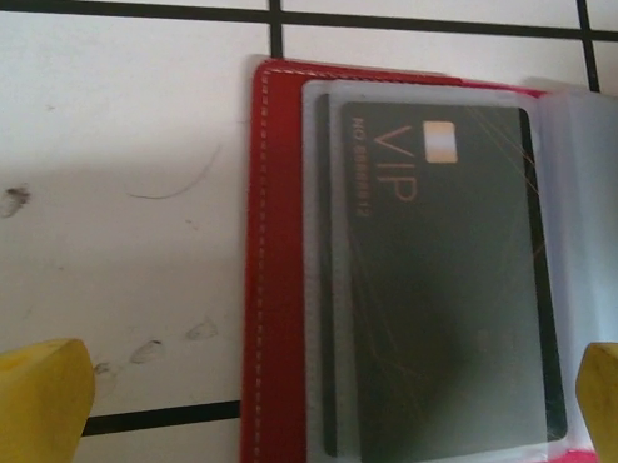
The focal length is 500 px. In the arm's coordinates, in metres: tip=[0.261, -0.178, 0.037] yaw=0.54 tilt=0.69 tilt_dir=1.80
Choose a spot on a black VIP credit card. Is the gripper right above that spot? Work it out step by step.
Black VIP credit card: at (459, 371)
Going straight down, the gripper lands at: (310, 350)
Error right in the image ≈ 0.036 m
Error up in the image ≈ -0.005 m
Image right, in the arm's axes = (cos(yaw), sin(yaw)) = (cos(0.54), sin(0.54)) = (0.858, 0.514)
Image up, in the arm's axes = (-sin(yaw), cos(yaw)) = (-0.514, 0.858)
Move = error right × image right + error up × image up = 0.036 × (0.858, 0.514) + (-0.005) × (-0.514, 0.858) = (0.033, 0.014) m
Goal = tip + move = (0.261, -0.178) + (0.033, 0.014) = (0.294, -0.164) m
Length of the move = √(0.033² + 0.014²) = 0.036 m
Lined up (within 0.02 m)? 0.036 ≥ 0.02, so no
